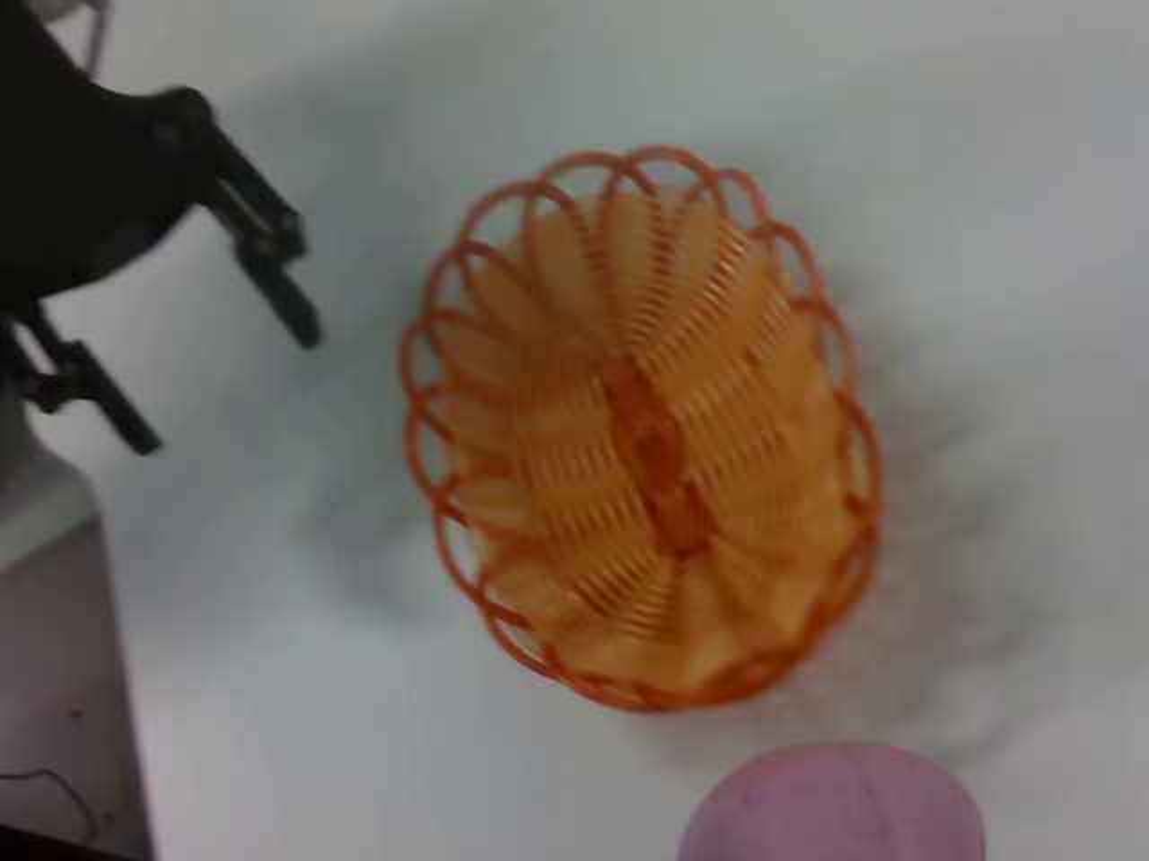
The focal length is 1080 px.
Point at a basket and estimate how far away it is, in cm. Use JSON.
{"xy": [643, 413], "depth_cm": 32.7}
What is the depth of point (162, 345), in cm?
42.1
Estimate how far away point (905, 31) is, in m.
0.379
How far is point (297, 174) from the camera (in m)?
0.445
